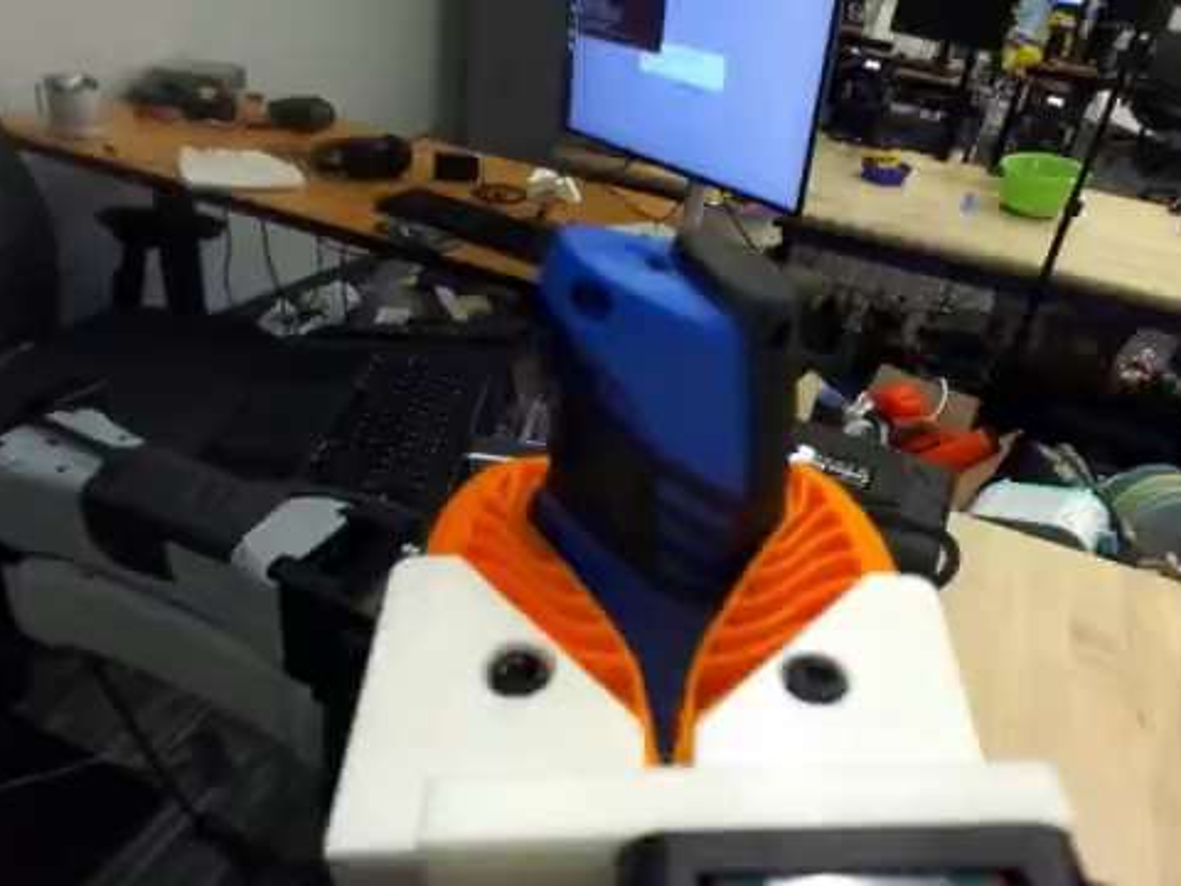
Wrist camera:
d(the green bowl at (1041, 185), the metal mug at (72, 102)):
230 cm.
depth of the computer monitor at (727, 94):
155 cm.
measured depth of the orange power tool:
121 cm.
